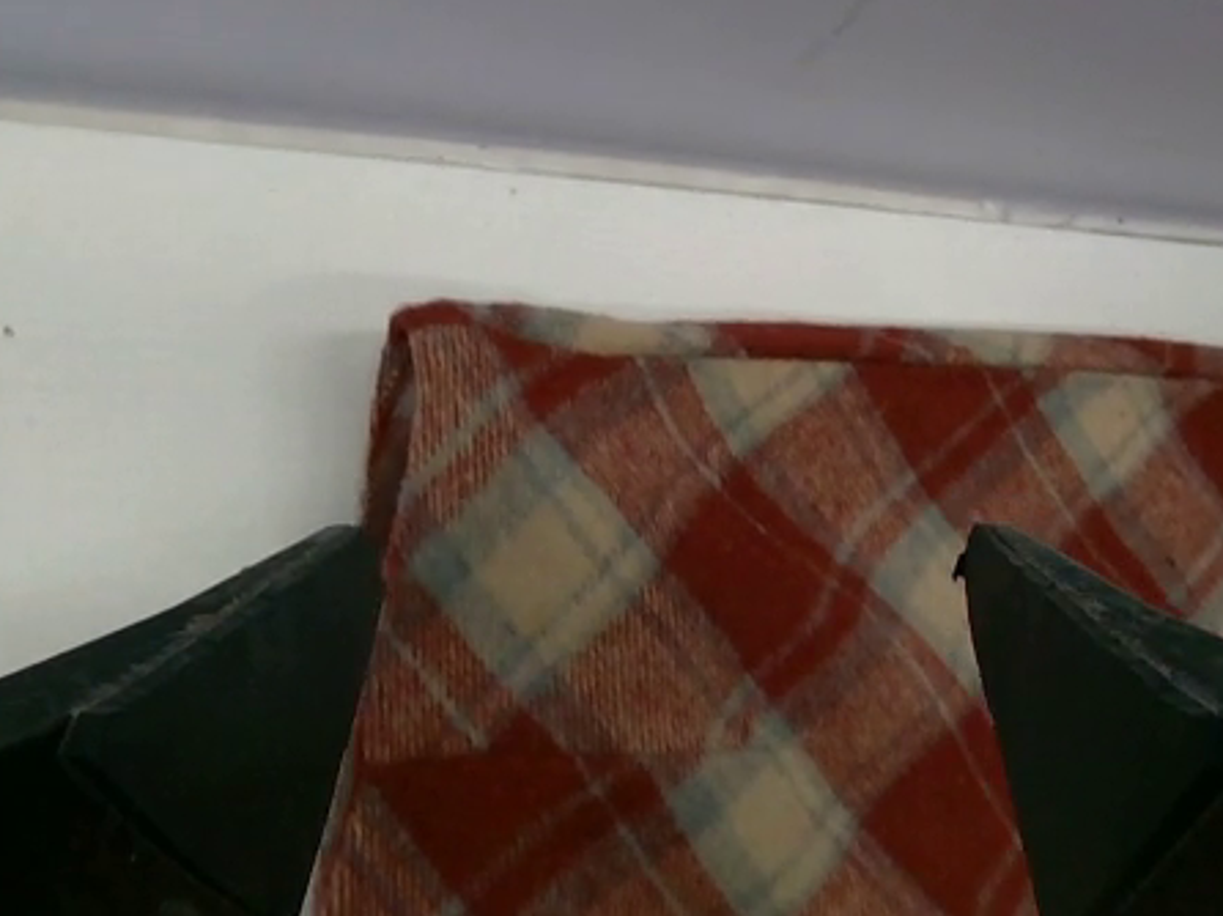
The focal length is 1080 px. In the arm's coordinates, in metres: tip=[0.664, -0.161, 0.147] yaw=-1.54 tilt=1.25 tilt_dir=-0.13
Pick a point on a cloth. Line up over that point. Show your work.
Cloth: pixel (678, 807)
Going straight down, the gripper lands at: (491, 633)
Error right in the image ≈ 0.049 m
Error up in the image ≈ -0.037 m
Image right, in the arm's axes = (cos(yaw), sin(yaw)) = (cos(-1.54), sin(-1.54)) = (0.031, -1.000)
Image up, in the arm's axes = (-sin(yaw), cos(yaw)) = (1.000, 0.031)
Move = error right × image right + error up × image up = 0.049 × (0.031, -1.000) + (-0.037) × (1.000, 0.031) = (-0.035, -0.050) m
Goal = tip + move = (0.664, -0.161) + (-0.035, -0.050) = (0.629, -0.211) m
Length of the move = √((-0.035)² + (-0.050)²) = 0.061 m
Lined up to begin with (within 0.02 m)? 0.061 ≥ 0.02, so no
